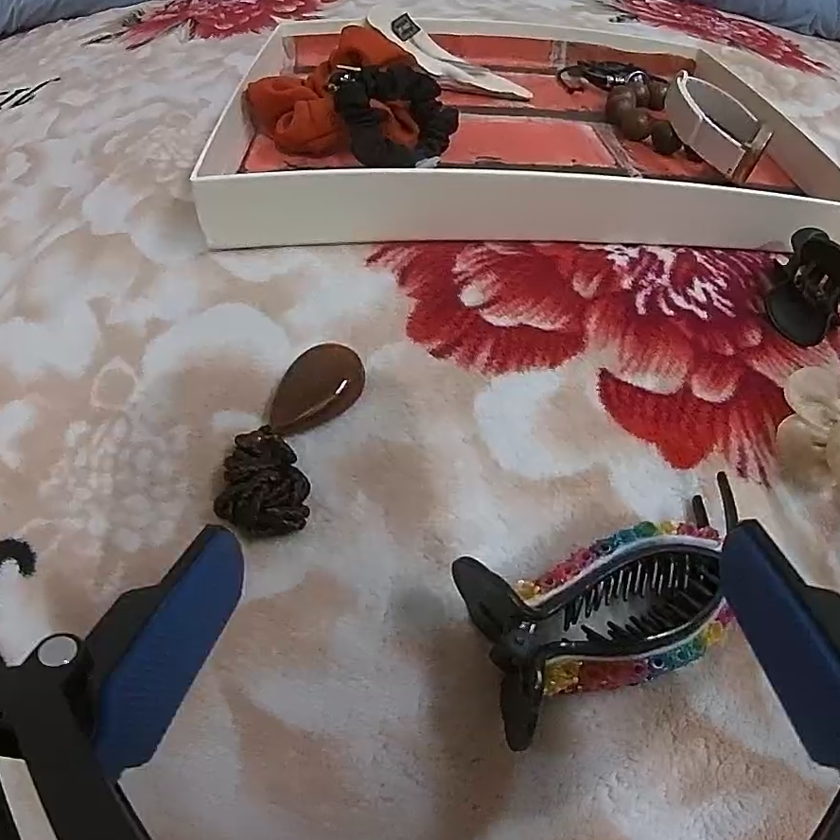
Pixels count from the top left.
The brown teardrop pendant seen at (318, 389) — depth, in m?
0.180 m

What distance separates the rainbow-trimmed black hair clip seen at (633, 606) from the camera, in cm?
12.8 cm

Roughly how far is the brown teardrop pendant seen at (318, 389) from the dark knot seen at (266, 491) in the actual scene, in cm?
4.2 cm

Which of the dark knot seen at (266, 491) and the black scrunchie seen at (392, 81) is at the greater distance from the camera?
The black scrunchie

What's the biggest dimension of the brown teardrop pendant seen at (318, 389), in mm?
34 mm

